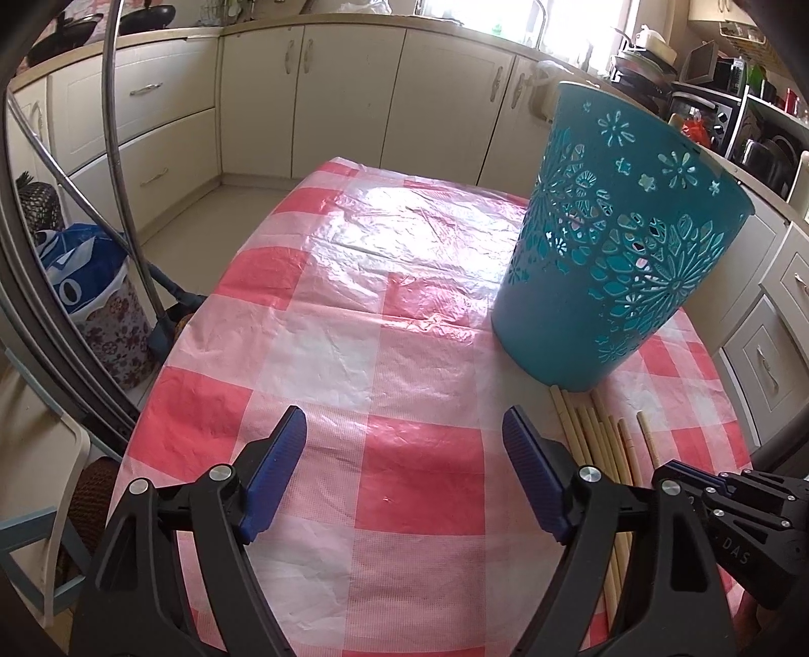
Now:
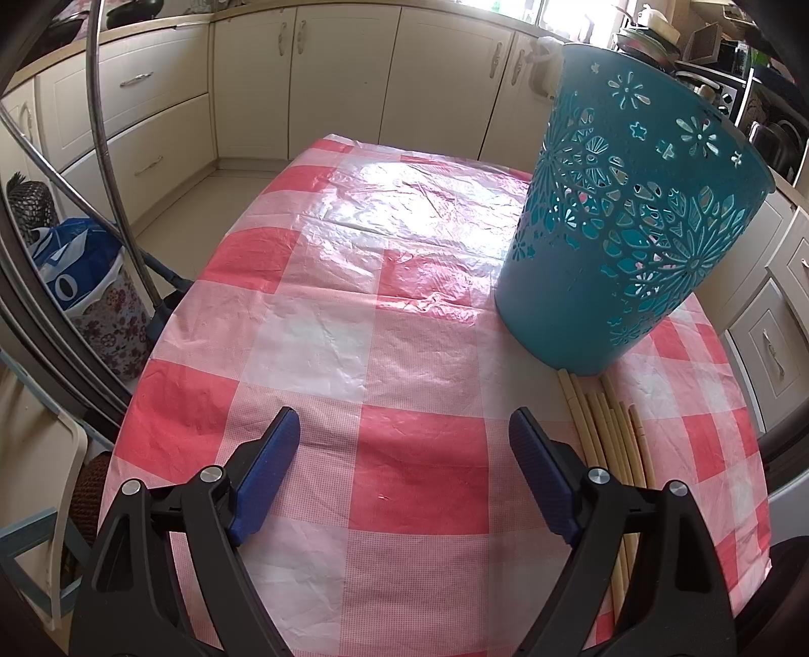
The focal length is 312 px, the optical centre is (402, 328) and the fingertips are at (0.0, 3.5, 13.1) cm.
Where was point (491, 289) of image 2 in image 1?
[488, 311]
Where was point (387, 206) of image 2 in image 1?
[390, 231]
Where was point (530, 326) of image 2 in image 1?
[524, 345]
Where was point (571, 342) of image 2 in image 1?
[561, 359]
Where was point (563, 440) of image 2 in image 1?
[554, 439]
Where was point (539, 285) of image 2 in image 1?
[532, 307]
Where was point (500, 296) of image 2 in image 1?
[496, 317]
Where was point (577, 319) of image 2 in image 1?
[567, 338]
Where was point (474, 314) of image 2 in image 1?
[472, 334]
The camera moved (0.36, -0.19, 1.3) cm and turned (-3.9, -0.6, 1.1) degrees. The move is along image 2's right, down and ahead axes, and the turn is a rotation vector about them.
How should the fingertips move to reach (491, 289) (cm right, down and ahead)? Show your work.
Same point in image 1: (488, 311)
Lens distortion: small
Without the rotation = (488, 311) rotated by (3.9, 0.6, -1.1) degrees = (492, 288)
Parallax in x = 492 - 491 = 1 px, too small to triangulate
Estimated depth ≈ 19.9 cm
Right of the camera ≈ 5.8 cm
Down from the camera ≈ -2.6 cm
Offset = (right, down, depth) - fingertips = (5.8, -2.6, 19.9) - (0.0, 3.5, 13.1) = (5.8, -6.1, 6.8) cm
Is that point where the fingertips would close? no
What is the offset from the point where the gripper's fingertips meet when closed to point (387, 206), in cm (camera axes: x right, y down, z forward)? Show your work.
Same point in image 1: (390, 231)
Lens distortion: small
Without the rotation = (390, 231) rotated by (3.9, 0.6, -1.1) degrees = (391, 207)
Parallax in x = 391 - 387 = 4 px, too small to triangulate
Estimated depth ≈ 24.0 cm
Right of the camera ≈ -1.3 cm
Down from the camera ≈ -9.9 cm
Offset = (right, down, depth) - fingertips = (-1.3, -9.9, 24.0) - (0.0, 3.5, 13.1) = (-1.3, -13.4, 10.9) cm
Is that point where the fingertips would close? no
